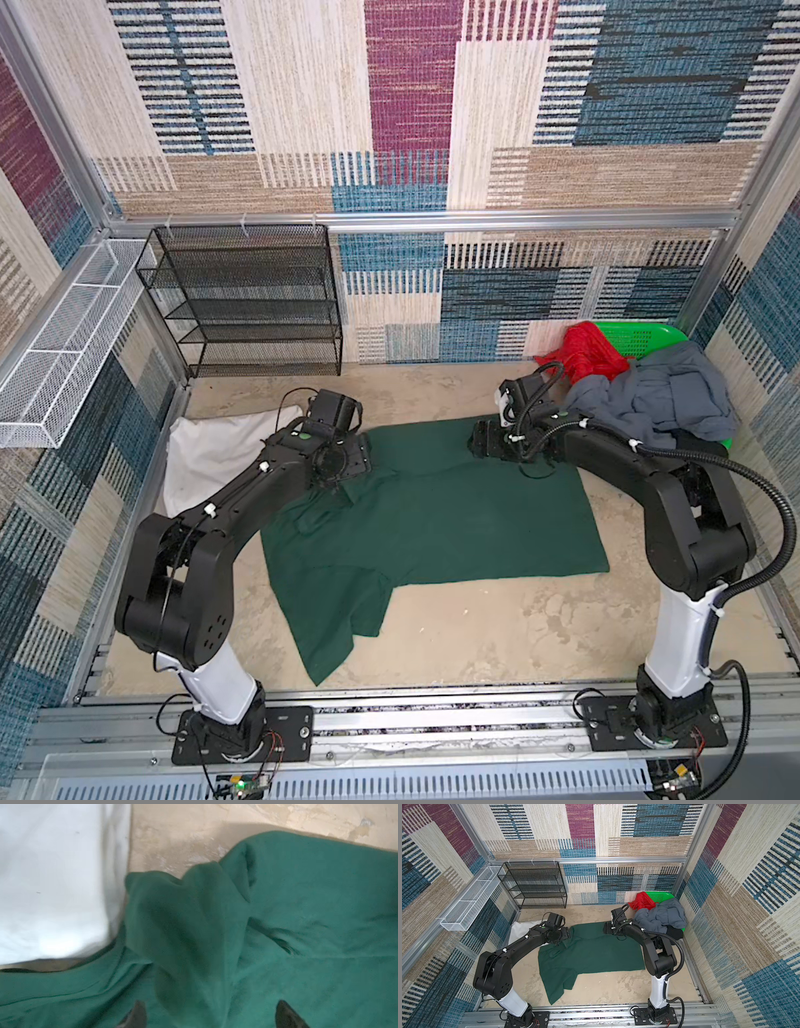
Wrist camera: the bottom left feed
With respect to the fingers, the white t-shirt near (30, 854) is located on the left.
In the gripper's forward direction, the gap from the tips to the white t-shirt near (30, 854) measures 8.0 centimeters.
